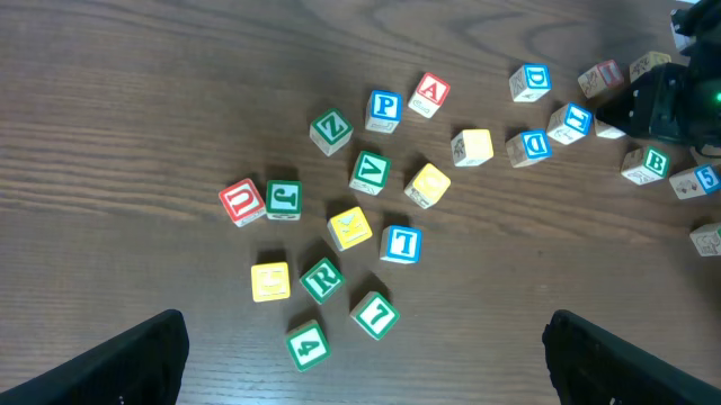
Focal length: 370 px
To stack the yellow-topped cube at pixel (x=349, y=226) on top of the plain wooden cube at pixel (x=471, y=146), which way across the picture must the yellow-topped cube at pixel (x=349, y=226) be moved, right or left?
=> right
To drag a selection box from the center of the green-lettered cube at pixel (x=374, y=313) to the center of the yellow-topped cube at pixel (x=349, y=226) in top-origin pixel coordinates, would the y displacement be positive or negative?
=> negative
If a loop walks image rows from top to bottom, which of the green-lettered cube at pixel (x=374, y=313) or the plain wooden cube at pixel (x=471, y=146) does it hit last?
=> the green-lettered cube
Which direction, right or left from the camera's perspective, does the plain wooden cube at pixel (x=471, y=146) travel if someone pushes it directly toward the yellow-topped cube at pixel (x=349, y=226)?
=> left
